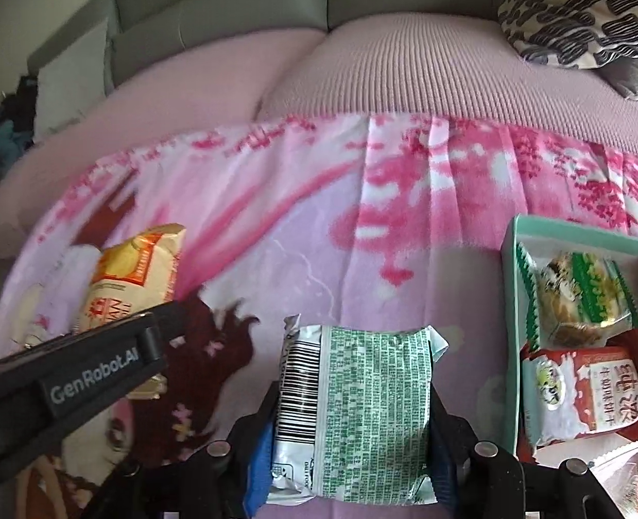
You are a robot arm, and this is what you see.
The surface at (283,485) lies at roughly 81 mm from the camera.
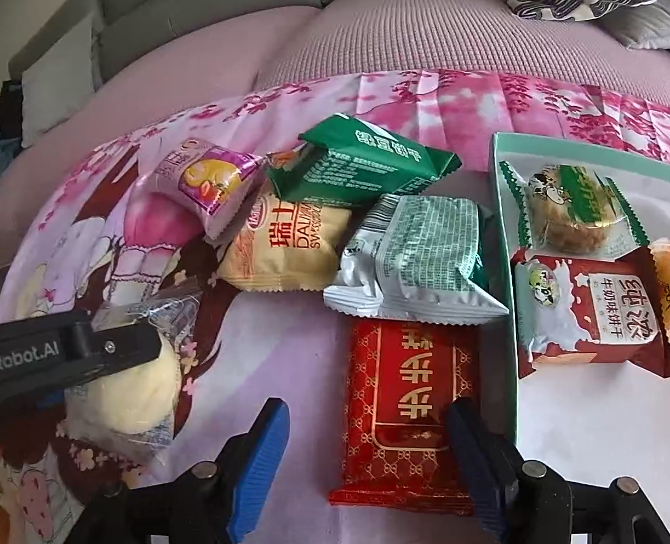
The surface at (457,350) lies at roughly 127 mm from the camera.
